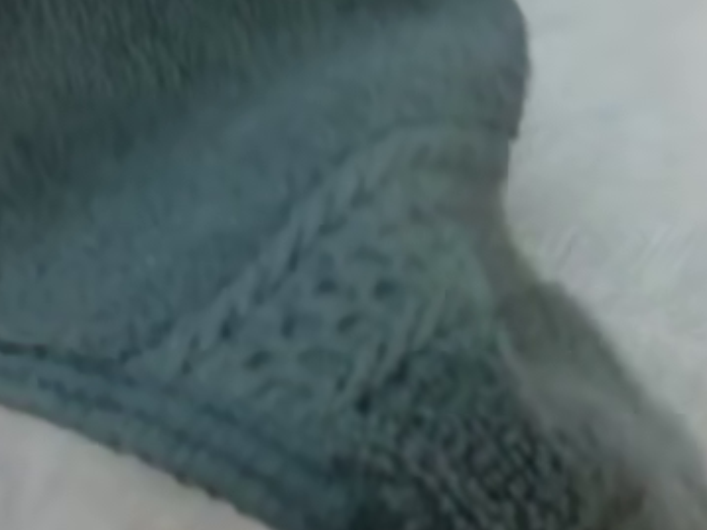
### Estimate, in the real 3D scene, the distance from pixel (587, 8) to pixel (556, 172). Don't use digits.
Seven centimetres.

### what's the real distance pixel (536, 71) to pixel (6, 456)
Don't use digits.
Twenty-three centimetres.

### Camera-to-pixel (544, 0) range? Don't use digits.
Forty-five centimetres.

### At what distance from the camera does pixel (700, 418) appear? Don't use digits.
Forty centimetres.

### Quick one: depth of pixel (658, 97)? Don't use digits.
Forty-four centimetres.

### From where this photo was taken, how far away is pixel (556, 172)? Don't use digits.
Forty-three centimetres.

